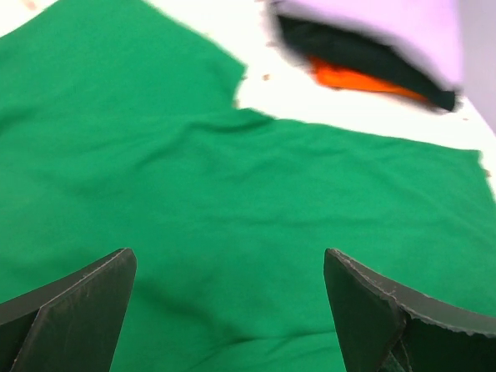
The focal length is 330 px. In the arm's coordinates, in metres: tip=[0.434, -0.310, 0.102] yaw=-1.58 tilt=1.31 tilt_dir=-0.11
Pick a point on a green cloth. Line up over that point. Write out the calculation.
Green cloth: at (113, 143)
Going straight down, the gripper lands at: (186, 290)
Offset right in the picture ≈ -0.064 m
Offset up in the picture ≈ 0.101 m
Picture right, in the arm's axes = (cos(yaw), sin(yaw)) = (cos(-1.58), sin(-1.58)) = (-0.009, -1.000)
Picture up, in the arm's axes = (-sin(yaw), cos(yaw)) = (1.000, -0.009)
Move = offset right · picture right + offset up · picture up = -0.064 · (-0.009, -1.000) + 0.101 · (1.000, -0.009) = (0.102, 0.063) m
Goal = tip + move = (0.434, -0.310) + (0.102, 0.063) = (0.536, -0.247) m
Length of the move = √(0.102² + 0.063²) = 0.120 m
Lined up before the move (within 0.02 m)? 0.120 ≥ 0.02, so no
